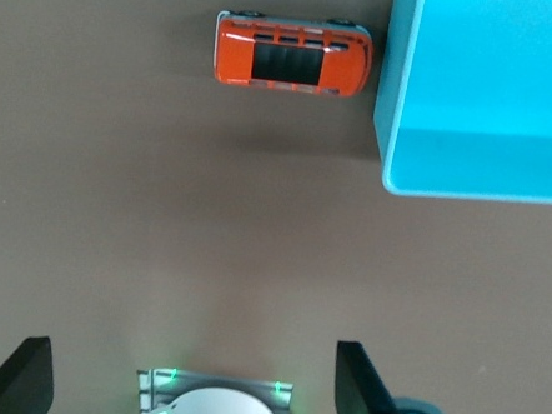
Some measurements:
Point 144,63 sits 16 inches from the camera.
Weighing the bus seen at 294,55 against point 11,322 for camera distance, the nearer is the bus seen at 294,55.
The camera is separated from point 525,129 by 17 inches.
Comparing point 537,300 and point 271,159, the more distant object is point 537,300.
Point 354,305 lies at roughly 21 inches from the camera.
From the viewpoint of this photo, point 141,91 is 16 inches away.
